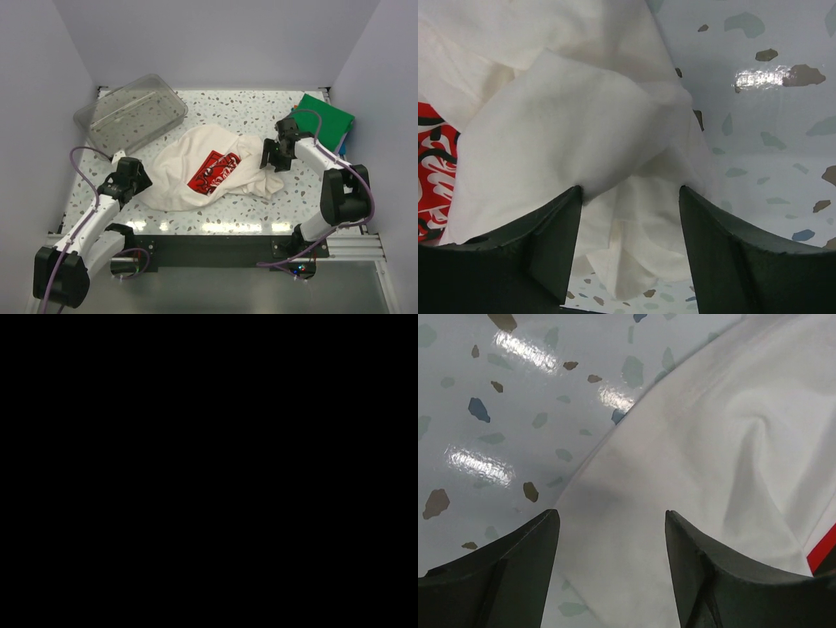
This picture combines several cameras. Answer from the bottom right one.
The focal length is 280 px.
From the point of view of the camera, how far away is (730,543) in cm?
21.9

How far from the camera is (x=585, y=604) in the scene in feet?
0.656

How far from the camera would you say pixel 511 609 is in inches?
3.37

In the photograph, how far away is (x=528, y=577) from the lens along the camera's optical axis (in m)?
0.101

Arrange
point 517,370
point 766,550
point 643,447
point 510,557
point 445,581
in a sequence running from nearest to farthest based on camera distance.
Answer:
point 445,581 < point 510,557 < point 517,370 < point 643,447 < point 766,550

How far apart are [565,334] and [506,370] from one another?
4.1cm

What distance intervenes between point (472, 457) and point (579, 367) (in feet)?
0.278

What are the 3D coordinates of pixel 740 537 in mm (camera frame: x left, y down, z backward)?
(-91, 54, -220)

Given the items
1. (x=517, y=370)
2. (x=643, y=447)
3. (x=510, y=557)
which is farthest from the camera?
(x=643, y=447)

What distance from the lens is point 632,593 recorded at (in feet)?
0.681

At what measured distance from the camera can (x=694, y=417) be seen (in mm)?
193

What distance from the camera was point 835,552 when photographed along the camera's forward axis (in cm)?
23.3

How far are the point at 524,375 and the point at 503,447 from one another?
0.046 meters

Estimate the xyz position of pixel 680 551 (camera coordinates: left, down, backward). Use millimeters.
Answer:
(-21, 32, -110)

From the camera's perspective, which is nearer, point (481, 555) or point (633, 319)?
point (481, 555)

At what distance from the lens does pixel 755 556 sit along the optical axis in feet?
0.742

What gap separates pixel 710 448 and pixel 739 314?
94 mm

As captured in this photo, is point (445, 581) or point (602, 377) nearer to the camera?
point (445, 581)

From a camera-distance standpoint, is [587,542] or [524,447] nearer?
[524,447]

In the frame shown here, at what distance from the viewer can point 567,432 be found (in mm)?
176

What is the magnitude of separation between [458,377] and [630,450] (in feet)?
0.364

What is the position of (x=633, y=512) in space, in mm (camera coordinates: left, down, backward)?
(-4, 30, -196)

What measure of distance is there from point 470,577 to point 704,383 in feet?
0.581
